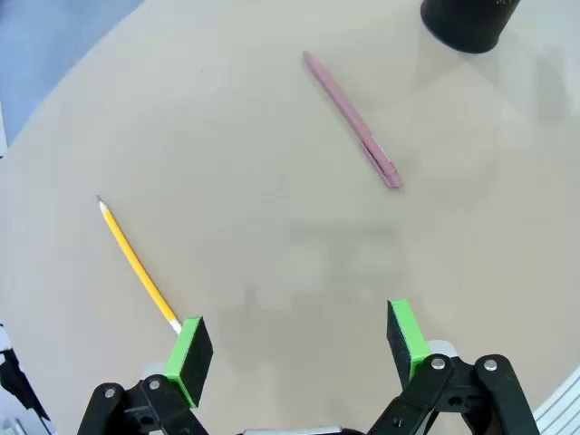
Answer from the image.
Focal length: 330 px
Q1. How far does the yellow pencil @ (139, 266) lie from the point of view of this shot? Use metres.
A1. ~0.268 metres.

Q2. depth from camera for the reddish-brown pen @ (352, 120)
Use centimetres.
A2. ~25.2 centimetres.

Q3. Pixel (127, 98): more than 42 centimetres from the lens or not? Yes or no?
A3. No.

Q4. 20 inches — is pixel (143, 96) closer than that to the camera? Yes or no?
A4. Yes.

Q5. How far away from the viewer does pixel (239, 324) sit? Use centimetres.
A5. ~25.4 centimetres.

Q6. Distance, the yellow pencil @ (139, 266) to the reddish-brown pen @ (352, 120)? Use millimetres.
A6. ~220 millimetres.

